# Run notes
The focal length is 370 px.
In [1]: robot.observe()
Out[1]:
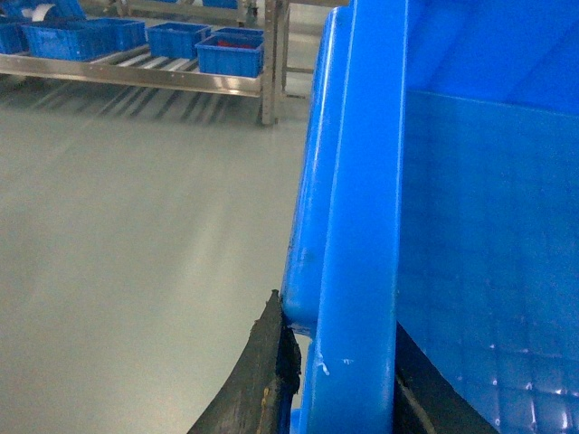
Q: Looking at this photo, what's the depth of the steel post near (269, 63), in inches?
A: 77.1 in
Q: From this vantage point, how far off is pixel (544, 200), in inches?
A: 10.6 in
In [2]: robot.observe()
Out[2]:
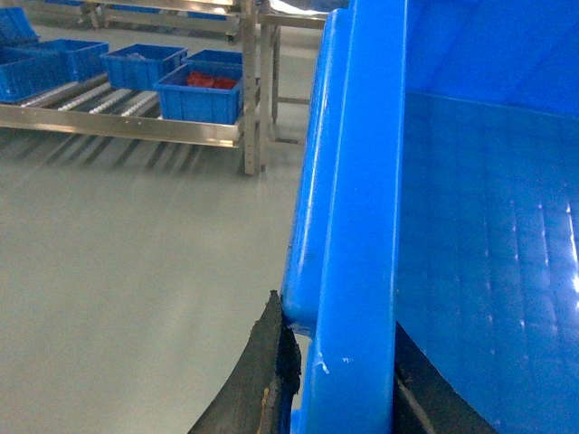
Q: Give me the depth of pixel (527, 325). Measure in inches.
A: 9.1 in
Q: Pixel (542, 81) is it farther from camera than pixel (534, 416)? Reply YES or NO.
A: YES
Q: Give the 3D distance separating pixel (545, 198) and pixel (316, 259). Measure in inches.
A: 10.5 in
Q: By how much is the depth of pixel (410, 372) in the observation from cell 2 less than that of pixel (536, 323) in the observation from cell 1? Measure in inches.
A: 6.5 in
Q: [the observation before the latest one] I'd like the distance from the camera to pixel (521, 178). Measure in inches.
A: 10.8 in
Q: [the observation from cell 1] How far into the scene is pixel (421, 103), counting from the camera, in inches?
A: 11.7 in
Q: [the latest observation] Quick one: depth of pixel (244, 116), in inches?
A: 59.3 in
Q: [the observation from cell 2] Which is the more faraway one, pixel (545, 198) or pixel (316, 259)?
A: pixel (545, 198)
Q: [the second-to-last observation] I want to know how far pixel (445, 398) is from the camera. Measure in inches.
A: 2.6 in
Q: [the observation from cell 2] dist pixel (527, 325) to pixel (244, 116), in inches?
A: 56.0 in
